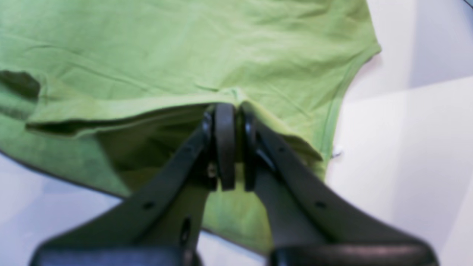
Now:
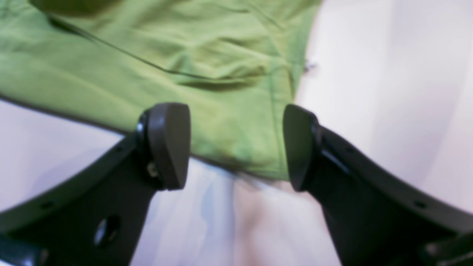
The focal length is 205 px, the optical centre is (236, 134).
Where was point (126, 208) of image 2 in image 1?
on the gripper
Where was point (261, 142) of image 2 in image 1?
hidden
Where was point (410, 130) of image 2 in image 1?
[433, 216]
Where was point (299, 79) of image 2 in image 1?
[327, 165]
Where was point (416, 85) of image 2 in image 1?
[436, 171]
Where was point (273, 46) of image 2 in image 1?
[302, 134]
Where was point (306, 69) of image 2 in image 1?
[332, 157]
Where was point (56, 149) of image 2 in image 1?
hidden
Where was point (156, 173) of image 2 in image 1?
on the gripper
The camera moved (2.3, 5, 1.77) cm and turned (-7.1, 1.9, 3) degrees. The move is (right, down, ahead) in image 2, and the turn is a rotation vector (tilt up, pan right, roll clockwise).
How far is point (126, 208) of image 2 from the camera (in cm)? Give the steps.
Match in image 1: it moves with the camera, so can't triangulate
Depth by eye ~ 7.2 cm
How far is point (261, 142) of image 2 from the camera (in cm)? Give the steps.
Match in image 1: hidden, so can't triangulate
Depth by eye ~ 16.9 cm
